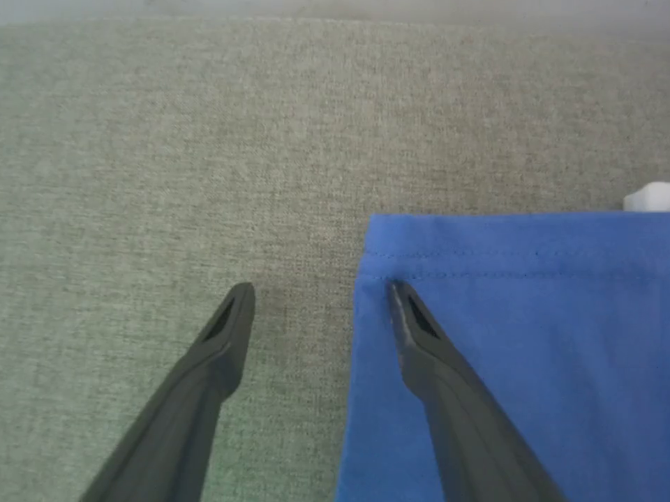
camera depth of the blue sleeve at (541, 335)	10.2 centimeters
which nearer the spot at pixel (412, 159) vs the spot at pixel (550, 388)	the spot at pixel (550, 388)
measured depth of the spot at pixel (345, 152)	12.8 centimeters
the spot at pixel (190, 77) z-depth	13.7 centimeters
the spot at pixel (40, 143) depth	13.0 centimeters
